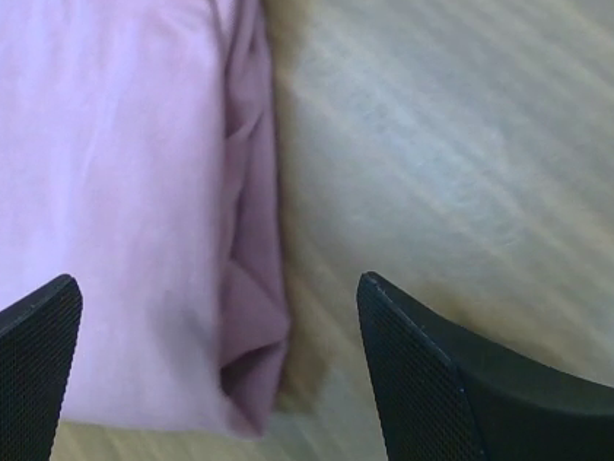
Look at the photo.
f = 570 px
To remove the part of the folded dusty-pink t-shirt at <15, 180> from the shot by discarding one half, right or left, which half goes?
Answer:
left
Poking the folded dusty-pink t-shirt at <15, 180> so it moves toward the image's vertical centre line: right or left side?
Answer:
left
